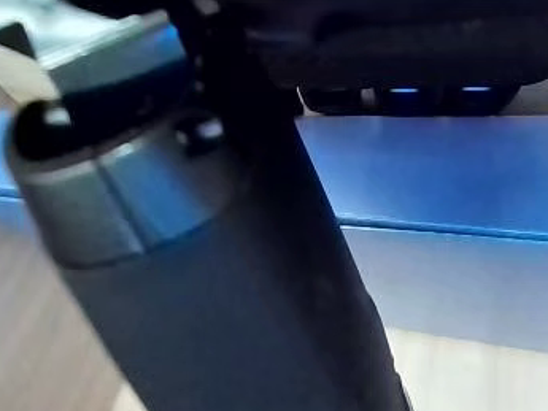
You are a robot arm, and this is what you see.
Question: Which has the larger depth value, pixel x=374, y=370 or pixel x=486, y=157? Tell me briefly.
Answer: It would be pixel x=486, y=157.

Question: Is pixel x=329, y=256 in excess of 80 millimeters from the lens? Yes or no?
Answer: no

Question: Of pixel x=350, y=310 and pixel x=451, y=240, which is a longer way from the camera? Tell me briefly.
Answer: Looks like pixel x=451, y=240.

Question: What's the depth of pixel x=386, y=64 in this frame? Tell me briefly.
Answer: Maybe 70 millimeters.

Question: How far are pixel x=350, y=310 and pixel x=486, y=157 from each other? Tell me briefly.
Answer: About 77 millimeters, straight-line.

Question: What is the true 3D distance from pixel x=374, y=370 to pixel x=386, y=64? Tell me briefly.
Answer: Around 45 millimeters.

